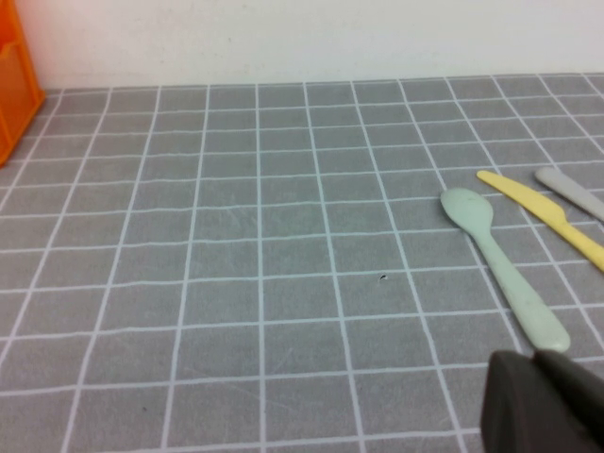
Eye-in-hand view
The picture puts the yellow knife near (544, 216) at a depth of 43.5 centimetres.
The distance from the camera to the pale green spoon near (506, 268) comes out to 39.2 centimetres.
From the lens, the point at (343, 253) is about 40.3 centimetres away.
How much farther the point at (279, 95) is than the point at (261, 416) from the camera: 27.1 centimetres.
